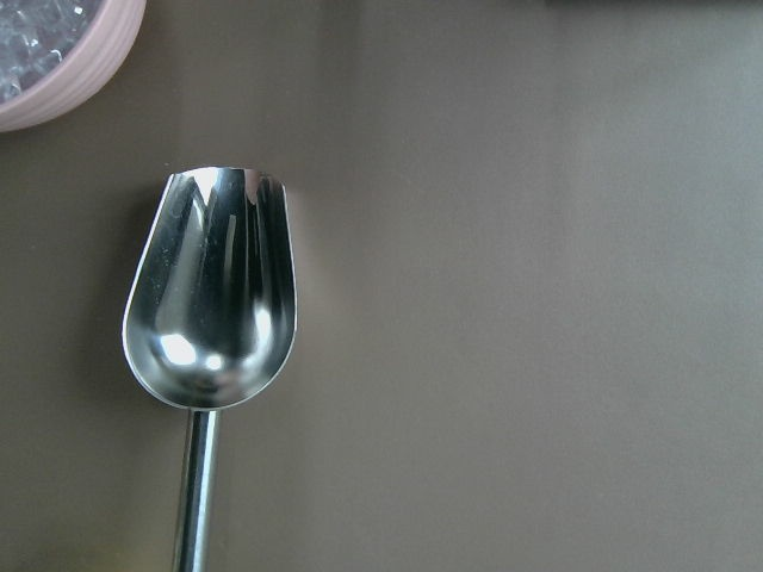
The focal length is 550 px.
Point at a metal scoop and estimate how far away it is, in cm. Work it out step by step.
Pixel: (210, 315)
Edges: (123, 344), (265, 386)
Size in pixels = √((265 − 123)² + (386 − 344)²) = 148 px
True size ≈ 8.4 cm
Distance = focal length × true size / size in pixels = 550 × 8.4 / 148 = 31.2 cm
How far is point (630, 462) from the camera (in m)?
0.358
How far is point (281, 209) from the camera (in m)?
0.342
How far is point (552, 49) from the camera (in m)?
0.354
